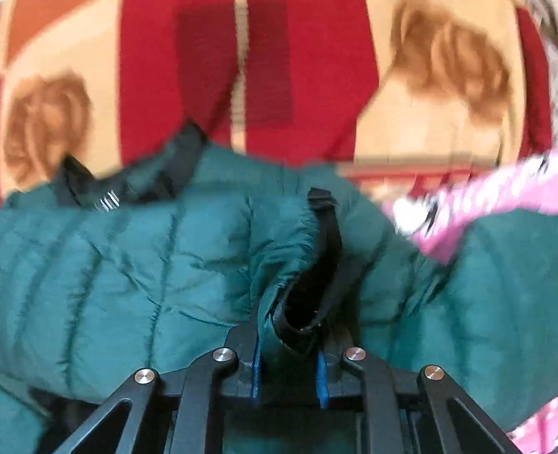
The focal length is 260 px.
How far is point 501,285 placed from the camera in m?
0.108

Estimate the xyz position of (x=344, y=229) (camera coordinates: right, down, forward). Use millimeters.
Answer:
(45, 1, 175)

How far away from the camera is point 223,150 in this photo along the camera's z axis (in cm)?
20.3

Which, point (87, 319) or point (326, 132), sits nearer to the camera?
point (87, 319)

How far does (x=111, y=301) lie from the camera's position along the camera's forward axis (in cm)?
12.8

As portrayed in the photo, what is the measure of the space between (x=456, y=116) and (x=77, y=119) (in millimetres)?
405

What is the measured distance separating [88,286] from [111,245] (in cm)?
3.4

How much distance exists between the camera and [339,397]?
0.061 m

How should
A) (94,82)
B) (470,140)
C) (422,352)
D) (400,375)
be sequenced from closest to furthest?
(400,375) → (422,352) → (94,82) → (470,140)

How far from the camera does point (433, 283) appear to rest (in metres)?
0.150

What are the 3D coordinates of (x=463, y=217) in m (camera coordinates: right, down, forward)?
(0.172, -0.011, 0.198)

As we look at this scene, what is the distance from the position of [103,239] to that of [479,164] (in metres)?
0.359

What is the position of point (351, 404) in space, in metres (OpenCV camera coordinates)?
(0.022, 0.053, 0.062)

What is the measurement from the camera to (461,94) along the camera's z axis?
0.688 ft

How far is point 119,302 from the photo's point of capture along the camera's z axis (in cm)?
12.9

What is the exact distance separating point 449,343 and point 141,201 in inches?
8.93

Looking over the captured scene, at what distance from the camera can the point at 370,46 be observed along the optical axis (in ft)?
0.634

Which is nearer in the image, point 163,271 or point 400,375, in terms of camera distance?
point 400,375

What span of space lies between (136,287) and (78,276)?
4.7 centimetres

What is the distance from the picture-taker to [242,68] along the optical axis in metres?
0.199

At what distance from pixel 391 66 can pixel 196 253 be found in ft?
0.800

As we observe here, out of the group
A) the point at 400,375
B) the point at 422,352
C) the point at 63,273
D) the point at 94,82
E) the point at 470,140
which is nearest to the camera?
the point at 400,375
